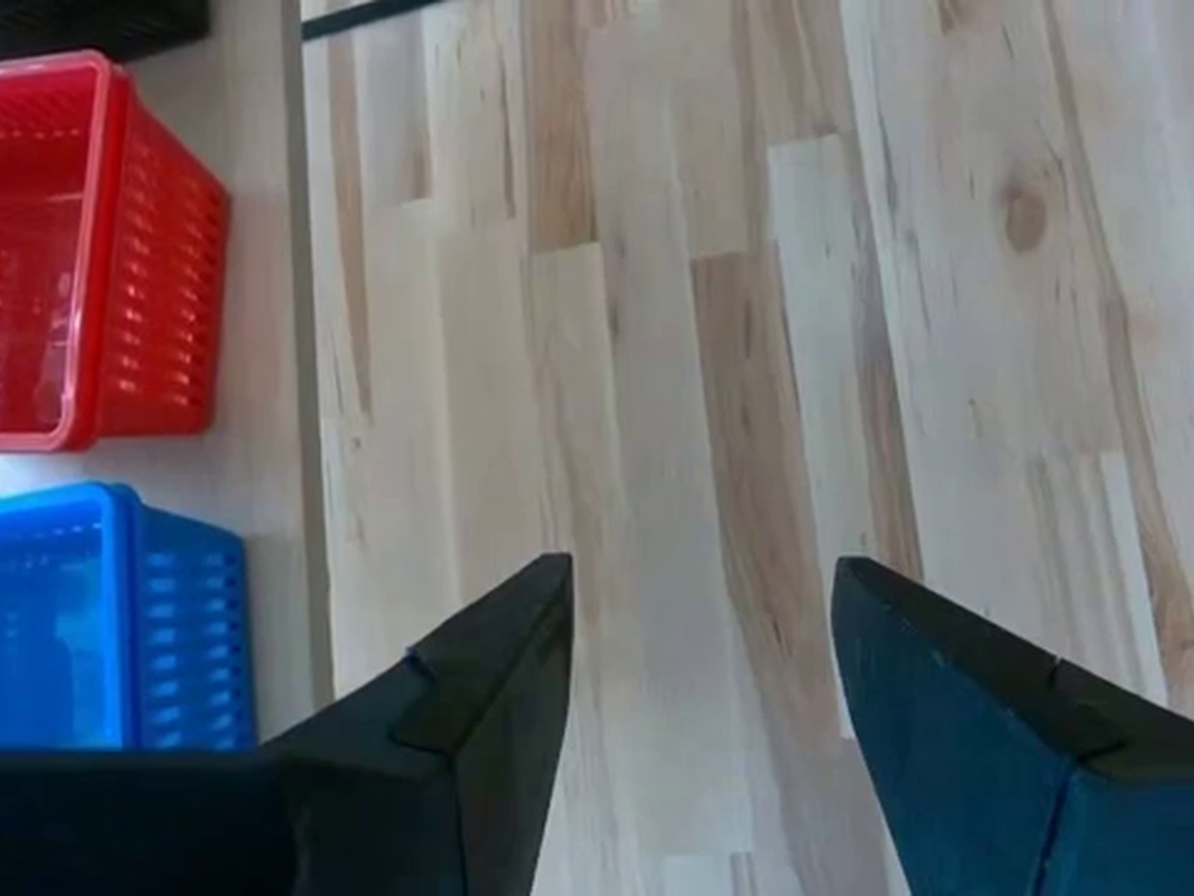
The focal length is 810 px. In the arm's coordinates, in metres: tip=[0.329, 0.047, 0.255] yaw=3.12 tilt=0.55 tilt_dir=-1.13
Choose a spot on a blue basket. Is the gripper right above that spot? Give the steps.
Blue basket: at (46, 608)
Spot straight below the gripper: (827, 578)
Gap right in the picture ≈ -0.267 m
Gap up in the picture ≈ -0.011 m
Picture right, in the arm's axes = (cos(yaw), sin(yaw)) = (cos(3.12), sin(3.12)) = (-1.000, 0.022)
Picture up, in the arm's axes = (-sin(yaw), cos(yaw)) = (-0.022, -1.000)
Move = gap right × picture right + gap up × picture up = -0.267 × (-1.000, 0.022) + (-0.011) × (-0.022, -1.000) = (0.267, 0.005) m
Target = tip + move = (0.329, 0.047) + (0.267, 0.005) = (0.596, 0.052) m
Distance to move = √(0.267² + 0.005²) = 0.267 m
Lined up (within 0.02 m)? 0.267 ≥ 0.02, so no
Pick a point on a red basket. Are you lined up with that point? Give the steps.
Red basket: at (38, 212)
Spot straight below the gripper: (827, 578)
Gap right in the picture ≈ -0.283 m
Gap up in the picture ≈ 0.139 m
Picture right, in the arm's axes = (cos(yaw), sin(yaw)) = (cos(3.12), sin(3.12)) = (-1.000, 0.022)
Picture up, in the arm's axes = (-sin(yaw), cos(yaw)) = (-0.022, -1.000)
Move = gap right × picture right + gap up × picture up = -0.283 × (-1.000, 0.022) + 0.139 × (-0.022, -1.000) = (0.280, -0.145) m
Target = tip + move = (0.329, 0.047) + (0.280, -0.145) = (0.609, -0.098) m
Distance to move = √(0.280² + (-0.145)²) = 0.315 m
Lined up (within 0.02 m)? 0.315 ≥ 0.02, so no
